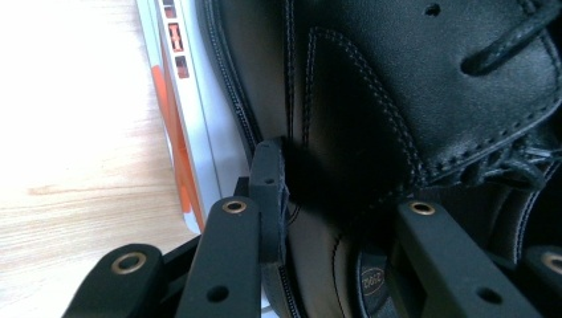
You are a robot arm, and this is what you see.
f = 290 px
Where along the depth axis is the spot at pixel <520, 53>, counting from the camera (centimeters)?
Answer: 7 cm
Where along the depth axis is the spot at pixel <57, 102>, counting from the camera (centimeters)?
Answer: 25 cm
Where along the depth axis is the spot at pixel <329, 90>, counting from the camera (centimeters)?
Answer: 8 cm
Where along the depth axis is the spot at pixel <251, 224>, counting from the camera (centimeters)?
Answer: 7 cm
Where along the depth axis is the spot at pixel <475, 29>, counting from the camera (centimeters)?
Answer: 7 cm
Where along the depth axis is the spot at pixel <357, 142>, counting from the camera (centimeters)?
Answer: 8 cm
